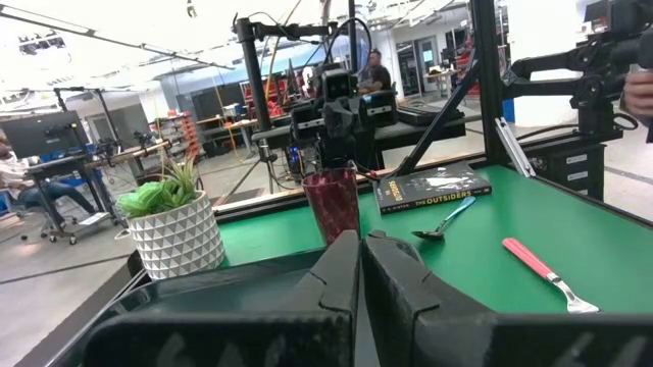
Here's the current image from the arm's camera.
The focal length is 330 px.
Determine whether the gripper lies to the right or left of the spoon at (436, 234) in image coordinates. left
Does the fork at (517, 248) sit left of your fingertips? Answer yes or no. no
In the camera frame, which vertical direction should the end effector take to move away from the fork at (517, 248): up or down? up
